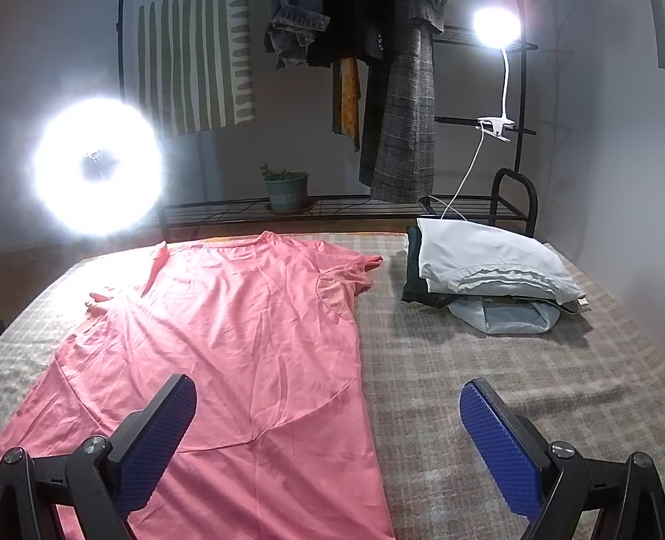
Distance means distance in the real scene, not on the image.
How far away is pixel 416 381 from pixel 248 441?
171 millimetres

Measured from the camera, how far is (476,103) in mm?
1233

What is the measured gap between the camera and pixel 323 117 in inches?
52.87

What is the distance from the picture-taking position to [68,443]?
0.722ft

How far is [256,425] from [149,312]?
0.26m

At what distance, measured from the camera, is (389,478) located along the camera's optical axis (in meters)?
0.22

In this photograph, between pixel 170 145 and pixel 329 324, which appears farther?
pixel 170 145

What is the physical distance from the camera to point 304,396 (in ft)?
0.97

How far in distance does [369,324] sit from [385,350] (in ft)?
0.15

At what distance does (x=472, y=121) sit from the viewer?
2.843ft

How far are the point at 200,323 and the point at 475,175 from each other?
1455 millimetres

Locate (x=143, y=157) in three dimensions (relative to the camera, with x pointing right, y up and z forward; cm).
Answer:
(-42.2, 25.7, 62.6)

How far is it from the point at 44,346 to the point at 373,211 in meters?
0.96

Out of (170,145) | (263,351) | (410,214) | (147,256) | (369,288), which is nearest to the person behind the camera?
(263,351)

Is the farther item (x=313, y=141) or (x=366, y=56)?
(x=313, y=141)

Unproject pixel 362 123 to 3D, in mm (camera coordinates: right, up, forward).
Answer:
(91, 443, 927)

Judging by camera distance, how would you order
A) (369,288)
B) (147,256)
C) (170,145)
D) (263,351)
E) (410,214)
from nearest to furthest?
(263,351), (369,288), (147,256), (410,214), (170,145)

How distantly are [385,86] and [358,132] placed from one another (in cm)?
16.5

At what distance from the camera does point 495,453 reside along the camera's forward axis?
77mm

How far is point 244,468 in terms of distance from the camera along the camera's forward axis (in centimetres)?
22.6

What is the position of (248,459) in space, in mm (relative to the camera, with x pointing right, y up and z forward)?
(-69, -156, 235)

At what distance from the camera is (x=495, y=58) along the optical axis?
1.11 metres

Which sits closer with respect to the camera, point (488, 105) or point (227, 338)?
point (227, 338)
